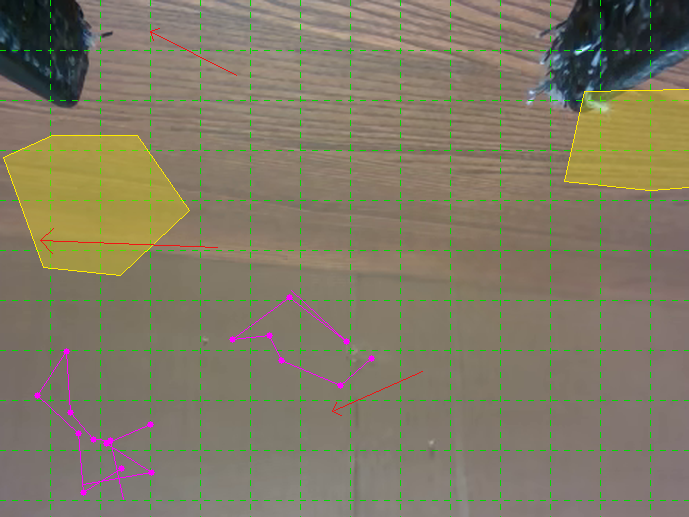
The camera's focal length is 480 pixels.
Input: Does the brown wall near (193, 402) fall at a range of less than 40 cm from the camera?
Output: Nope
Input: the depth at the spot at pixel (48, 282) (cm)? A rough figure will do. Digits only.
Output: 56
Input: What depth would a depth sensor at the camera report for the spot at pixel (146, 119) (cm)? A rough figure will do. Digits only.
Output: 37
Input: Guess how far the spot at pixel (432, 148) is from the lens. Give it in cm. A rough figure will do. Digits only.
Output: 41
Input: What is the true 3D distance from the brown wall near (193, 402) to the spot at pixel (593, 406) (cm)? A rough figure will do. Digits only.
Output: 54
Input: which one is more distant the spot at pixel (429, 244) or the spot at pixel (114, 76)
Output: spot at pixel (429, 244)
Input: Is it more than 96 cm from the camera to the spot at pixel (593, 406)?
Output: Nope
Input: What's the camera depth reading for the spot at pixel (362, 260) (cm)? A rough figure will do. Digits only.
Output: 62
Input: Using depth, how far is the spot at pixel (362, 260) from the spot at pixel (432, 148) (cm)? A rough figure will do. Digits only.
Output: 24
